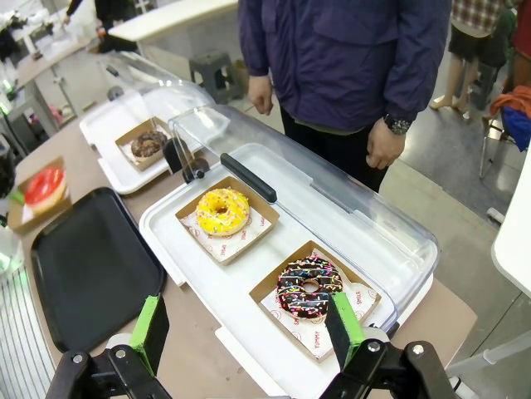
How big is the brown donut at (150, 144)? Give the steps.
Physical size ≈ 8.9 cm
Edge pixels: (132, 154), (163, 133)
Apparent size = √((163 − 132)² + (154 − 133)²) = 37 px
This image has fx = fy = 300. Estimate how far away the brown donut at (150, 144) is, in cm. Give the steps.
Depth = focal length × physical size / apparent size = 300 × 8.9 / 37 = 72.2 cm
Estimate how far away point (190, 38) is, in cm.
221.7
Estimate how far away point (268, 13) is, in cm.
51.3
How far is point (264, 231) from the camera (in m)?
0.50
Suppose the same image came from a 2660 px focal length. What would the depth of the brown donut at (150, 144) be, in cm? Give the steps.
Depth = focal length × physical size / apparent size = 2660 × 8.9 / 37 = 639.8 cm
